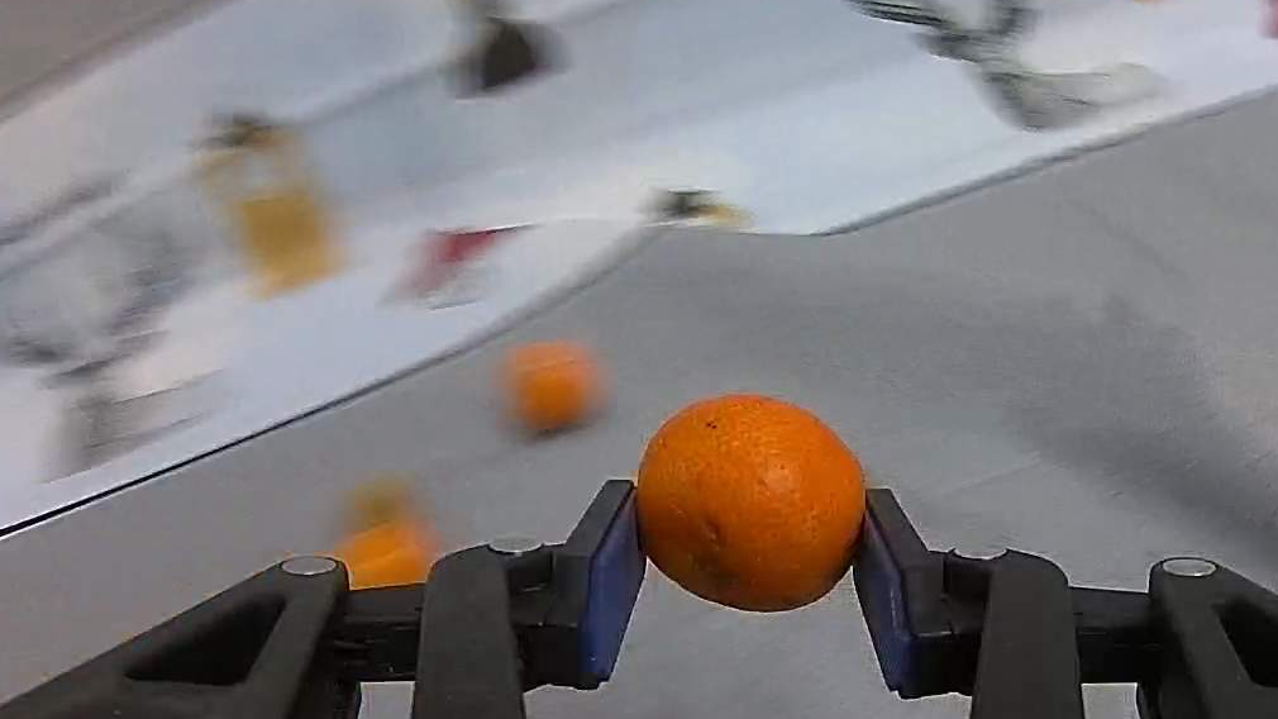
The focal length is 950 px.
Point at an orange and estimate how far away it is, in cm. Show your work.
Location: (748, 501)
Opposite edges: (639, 474), (859, 529)
Size in pixels = sqrt((859 - 639)^2 + (529 - 474)^2) = 227 px
Physical size: about 3.1 cm
Distance from the camera = focal length * physical size / size in pixels = 950 * 3.1 / 227 = 13.0 cm
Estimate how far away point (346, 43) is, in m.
0.496
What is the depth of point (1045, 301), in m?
0.372
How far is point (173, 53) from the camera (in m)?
0.466
